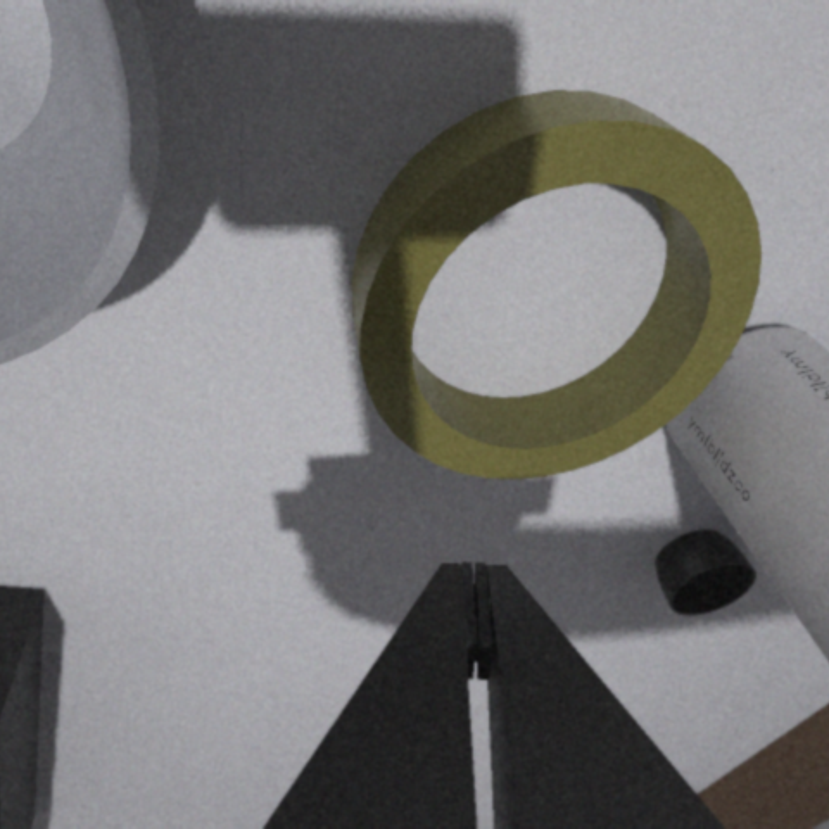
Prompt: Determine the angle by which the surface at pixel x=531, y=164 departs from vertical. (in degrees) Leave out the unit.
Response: 90

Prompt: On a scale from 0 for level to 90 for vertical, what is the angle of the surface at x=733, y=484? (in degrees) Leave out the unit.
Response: 90

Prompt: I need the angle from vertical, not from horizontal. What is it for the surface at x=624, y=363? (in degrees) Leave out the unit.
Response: 0

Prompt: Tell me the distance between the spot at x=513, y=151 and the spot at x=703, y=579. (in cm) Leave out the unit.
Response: 23

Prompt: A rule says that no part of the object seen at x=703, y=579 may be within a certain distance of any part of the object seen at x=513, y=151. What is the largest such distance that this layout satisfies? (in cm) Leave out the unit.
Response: 9

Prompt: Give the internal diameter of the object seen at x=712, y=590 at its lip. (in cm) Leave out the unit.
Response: 3

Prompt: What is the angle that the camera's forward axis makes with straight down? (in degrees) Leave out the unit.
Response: 41

